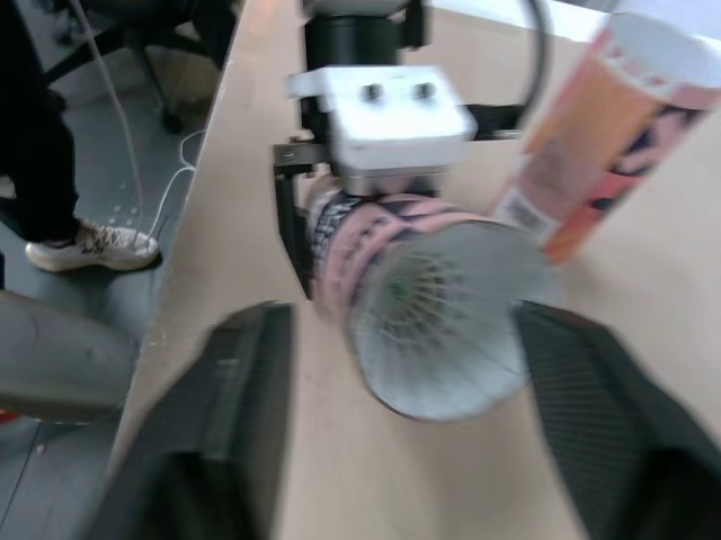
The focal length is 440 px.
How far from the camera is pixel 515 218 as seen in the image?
0.29 m

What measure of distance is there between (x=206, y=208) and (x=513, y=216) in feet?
0.66

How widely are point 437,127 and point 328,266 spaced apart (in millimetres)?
63

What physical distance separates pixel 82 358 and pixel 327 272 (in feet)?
1.20

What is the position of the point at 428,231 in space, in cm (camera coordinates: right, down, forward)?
(1.8, -1.1, 12.4)

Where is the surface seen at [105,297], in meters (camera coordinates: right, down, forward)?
(-0.604, 0.062, 1.013)

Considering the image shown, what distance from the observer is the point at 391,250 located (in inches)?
4.86

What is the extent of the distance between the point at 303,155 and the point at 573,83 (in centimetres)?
14.4

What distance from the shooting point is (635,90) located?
20.3 centimetres

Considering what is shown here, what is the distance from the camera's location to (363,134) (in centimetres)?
15.0

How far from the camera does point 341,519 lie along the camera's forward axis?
0.637 feet

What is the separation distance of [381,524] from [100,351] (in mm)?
365

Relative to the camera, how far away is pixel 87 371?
0.41 m

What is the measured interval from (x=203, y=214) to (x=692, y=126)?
0.28m

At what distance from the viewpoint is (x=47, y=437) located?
83.9 cm

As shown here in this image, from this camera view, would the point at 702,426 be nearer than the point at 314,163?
Yes

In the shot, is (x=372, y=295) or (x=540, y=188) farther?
(x=540, y=188)

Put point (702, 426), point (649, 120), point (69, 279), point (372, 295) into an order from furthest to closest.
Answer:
1. point (69, 279)
2. point (649, 120)
3. point (372, 295)
4. point (702, 426)

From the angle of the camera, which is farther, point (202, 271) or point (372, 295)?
point (202, 271)

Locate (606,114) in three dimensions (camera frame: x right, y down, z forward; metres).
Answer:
(0.120, -0.078, 0.216)

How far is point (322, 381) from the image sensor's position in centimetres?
23.1

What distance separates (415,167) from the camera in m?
0.16

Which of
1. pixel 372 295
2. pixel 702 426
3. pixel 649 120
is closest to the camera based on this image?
pixel 702 426
